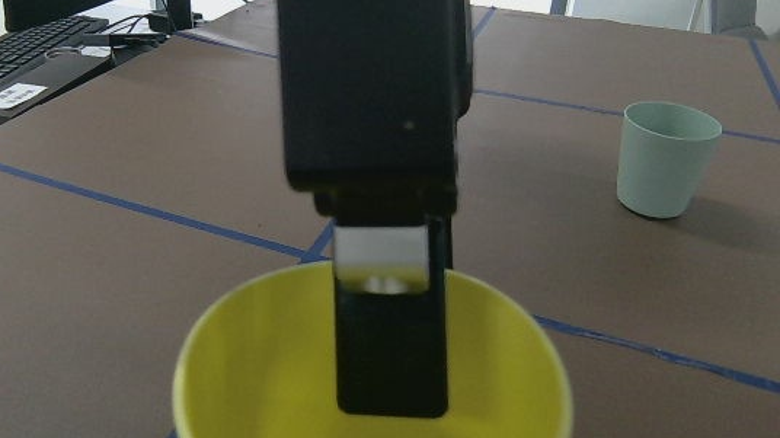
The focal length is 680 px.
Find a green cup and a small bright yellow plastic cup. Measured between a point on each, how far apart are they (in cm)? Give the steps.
Green cup: pixel (668, 138), depth: about 55.4 cm
Small bright yellow plastic cup: pixel (253, 397), depth: about 14.8 cm
Difference across the image: about 30.8 cm
Depth difference = 55.4 - 14.8 = 40.6 cm
Straight-line distance = sqrt(difference across the image^2 + depth difference^2) = sqrt(30.8^2 + 40.6^2) = 51.0 cm
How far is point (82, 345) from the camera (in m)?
0.443
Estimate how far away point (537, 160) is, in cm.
68.5
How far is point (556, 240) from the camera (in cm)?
56.0
